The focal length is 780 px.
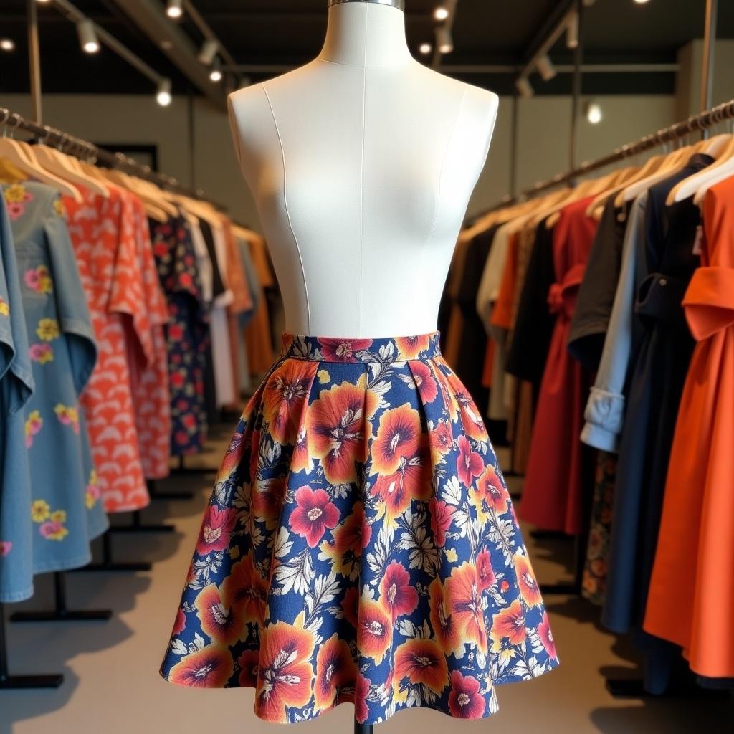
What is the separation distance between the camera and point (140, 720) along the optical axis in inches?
73.0

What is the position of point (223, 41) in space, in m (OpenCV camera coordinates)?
(-1.12, -2.54, 6.05)

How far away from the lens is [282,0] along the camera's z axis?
5090mm

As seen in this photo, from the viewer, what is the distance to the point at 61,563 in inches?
77.2

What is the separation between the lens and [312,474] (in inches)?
39.8

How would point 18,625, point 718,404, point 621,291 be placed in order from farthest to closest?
point 18,625
point 621,291
point 718,404

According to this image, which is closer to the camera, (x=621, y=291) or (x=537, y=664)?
(x=537, y=664)

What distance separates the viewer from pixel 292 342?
1101 millimetres

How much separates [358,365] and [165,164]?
20.2 feet

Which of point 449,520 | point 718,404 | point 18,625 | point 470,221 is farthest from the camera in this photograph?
point 470,221

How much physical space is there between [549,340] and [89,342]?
1384 mm

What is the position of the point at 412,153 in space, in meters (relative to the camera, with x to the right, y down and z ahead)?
(0.06, -0.29, 1.04)

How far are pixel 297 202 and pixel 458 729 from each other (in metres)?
1.37

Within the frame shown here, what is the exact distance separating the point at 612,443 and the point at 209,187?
5626mm

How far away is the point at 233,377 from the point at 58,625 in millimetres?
1658

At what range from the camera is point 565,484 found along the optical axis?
7.47 feet

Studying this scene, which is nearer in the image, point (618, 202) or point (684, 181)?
point (684, 181)

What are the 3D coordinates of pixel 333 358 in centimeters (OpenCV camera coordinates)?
(-5, -1, 105)

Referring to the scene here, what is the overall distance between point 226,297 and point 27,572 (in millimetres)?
1802

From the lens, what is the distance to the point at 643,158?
5520 millimetres

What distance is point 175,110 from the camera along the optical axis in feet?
21.9

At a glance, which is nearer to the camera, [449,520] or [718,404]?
[449,520]

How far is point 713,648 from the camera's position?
4.75ft
